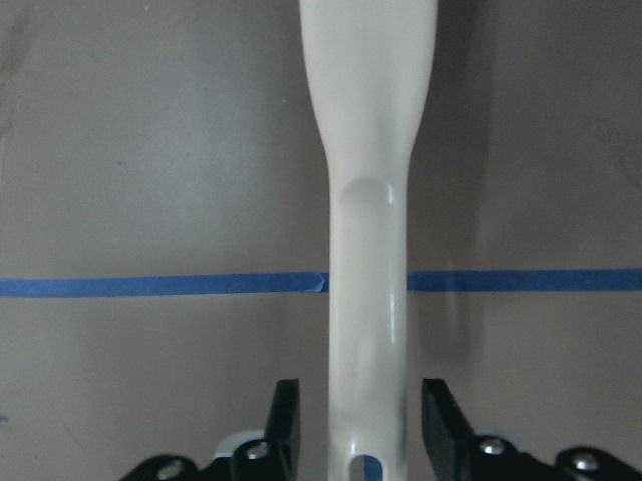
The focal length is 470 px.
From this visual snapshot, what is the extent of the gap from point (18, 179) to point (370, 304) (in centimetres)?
17.9

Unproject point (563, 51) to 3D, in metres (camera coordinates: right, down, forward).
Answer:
(0.083, -0.068, 0.166)

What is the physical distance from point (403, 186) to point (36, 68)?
6.46 inches

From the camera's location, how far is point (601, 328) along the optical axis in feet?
0.664

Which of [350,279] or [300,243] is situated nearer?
[350,279]

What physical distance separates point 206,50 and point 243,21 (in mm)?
19

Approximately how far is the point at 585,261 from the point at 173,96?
0.182 m

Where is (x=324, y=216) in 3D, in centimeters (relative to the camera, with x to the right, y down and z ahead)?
(-0.2, -1.1, 20.1)

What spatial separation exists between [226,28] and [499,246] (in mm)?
139

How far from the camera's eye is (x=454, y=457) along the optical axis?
117mm

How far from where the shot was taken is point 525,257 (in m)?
0.195

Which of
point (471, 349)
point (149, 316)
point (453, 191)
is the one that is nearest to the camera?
point (453, 191)

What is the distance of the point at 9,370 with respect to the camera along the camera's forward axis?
0.257m

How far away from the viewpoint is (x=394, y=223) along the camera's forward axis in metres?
0.149

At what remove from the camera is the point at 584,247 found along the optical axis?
19.1 centimetres

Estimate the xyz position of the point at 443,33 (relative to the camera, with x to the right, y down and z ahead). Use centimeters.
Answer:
(4.1, -7.5, 16.9)

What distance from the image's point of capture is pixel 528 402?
0.715 feet

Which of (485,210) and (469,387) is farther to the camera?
(469,387)

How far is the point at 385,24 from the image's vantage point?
5.52 inches

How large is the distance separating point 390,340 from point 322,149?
0.274 ft

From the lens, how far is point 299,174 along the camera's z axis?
7.74 inches

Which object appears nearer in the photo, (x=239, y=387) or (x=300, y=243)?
(x=300, y=243)

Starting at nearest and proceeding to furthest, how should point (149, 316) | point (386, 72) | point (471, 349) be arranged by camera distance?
point (386, 72) → point (471, 349) → point (149, 316)
